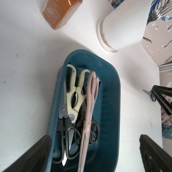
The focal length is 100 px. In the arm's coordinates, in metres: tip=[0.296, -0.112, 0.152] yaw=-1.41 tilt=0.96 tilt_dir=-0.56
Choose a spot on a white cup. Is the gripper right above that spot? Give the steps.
White cup: at (122, 26)
Spot straight below the gripper: (48, 121)
Error right in the picture ≈ 0.141 m
Error up in the picture ≈ 0.226 m
Picture right, in the arm's axes = (cos(yaw), sin(yaw)) = (cos(-1.41), sin(-1.41)) = (0.160, -0.987)
Picture up, in the arm's axes = (-sin(yaw), cos(yaw)) = (0.987, 0.160)
Move = error right × picture right + error up × picture up = 0.141 × (0.160, -0.987) + 0.226 × (0.987, 0.160) = (0.246, -0.103) m
Target = tip + move = (0.296, -0.112) + (0.246, -0.103) = (0.542, -0.215) m
Length of the move = √(0.246² + (-0.103)²) = 0.267 m
Lined up (within 0.02 m)? 0.267 ≥ 0.02, so no
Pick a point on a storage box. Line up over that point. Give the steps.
Storage box: at (110, 104)
Spot straight below the gripper: (48, 121)
Error right in the picture ≈ 0.148 m
Error up in the picture ≈ 0.031 m
Picture right, in the arm's axes = (cos(yaw), sin(yaw)) = (cos(-1.41), sin(-1.41)) = (0.160, -0.987)
Picture up, in the arm's axes = (-sin(yaw), cos(yaw)) = (0.987, 0.160)
Move = error right × picture right + error up × picture up = 0.148 × (0.160, -0.987) + 0.031 × (0.987, 0.160) = (0.054, -0.141) m
Target = tip + move = (0.296, -0.112) + (0.054, -0.141) = (0.350, -0.253) m
Length of the move = √(0.054² + (-0.141)²) = 0.151 m
Lined up to begin with (within 0.02 m)? 0.151 ≥ 0.02, so no
